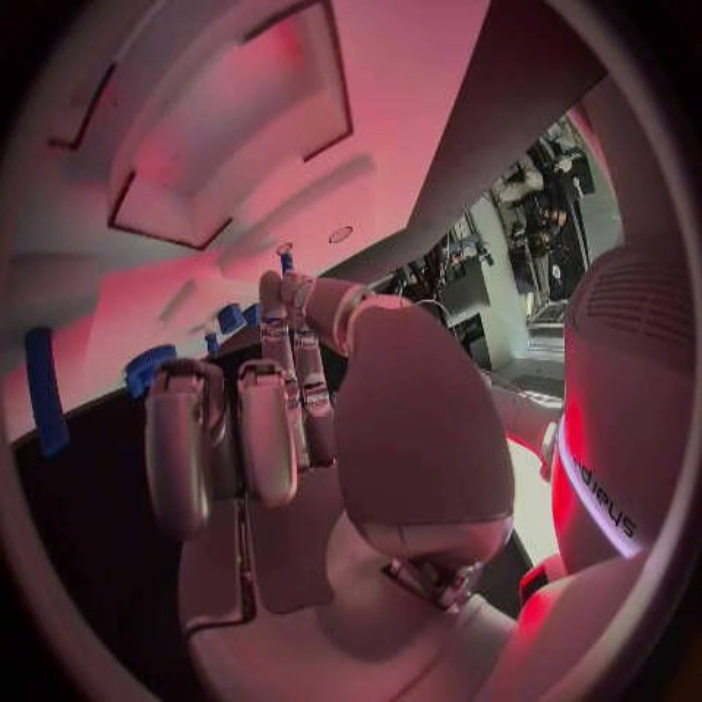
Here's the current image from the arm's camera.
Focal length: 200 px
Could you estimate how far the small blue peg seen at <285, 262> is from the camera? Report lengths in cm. 12.9 cm
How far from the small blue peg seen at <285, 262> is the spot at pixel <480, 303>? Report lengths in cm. 170.6 cm
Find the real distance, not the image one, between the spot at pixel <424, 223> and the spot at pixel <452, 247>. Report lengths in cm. 132.3 cm
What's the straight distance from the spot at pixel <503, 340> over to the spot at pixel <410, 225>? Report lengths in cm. 333.7 cm
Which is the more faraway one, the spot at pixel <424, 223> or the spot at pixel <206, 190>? the spot at pixel <424, 223>
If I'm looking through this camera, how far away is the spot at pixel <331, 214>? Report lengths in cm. 12.1 cm
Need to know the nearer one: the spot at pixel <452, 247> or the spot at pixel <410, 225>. the spot at pixel <410, 225>
